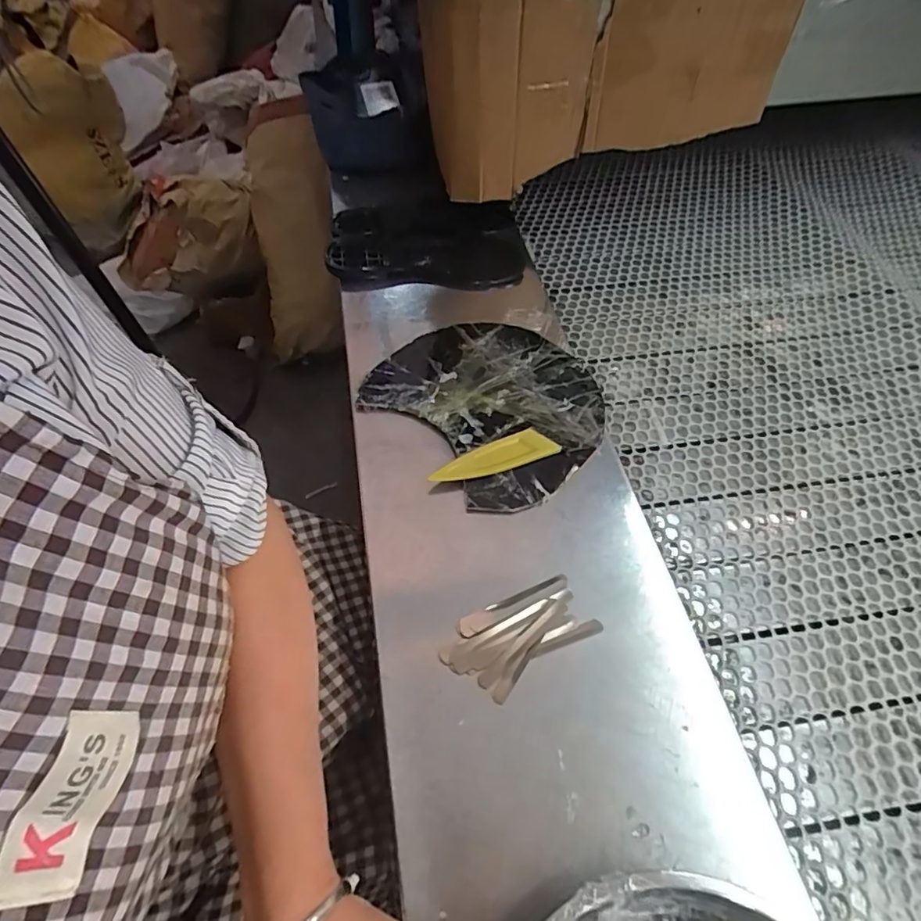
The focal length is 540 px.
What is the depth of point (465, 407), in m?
0.543
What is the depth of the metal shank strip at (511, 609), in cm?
42.5
